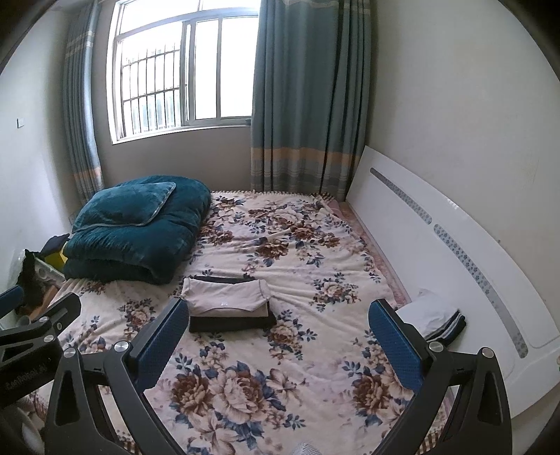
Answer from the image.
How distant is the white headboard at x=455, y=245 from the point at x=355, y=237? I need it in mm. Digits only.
557

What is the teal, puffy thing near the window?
It looks like a folded quilt or comforter.

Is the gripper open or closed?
It's open.

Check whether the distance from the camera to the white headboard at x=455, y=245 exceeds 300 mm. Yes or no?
yes

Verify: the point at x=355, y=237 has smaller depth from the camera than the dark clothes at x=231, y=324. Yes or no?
no

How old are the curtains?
I can't tell their age from a photo.

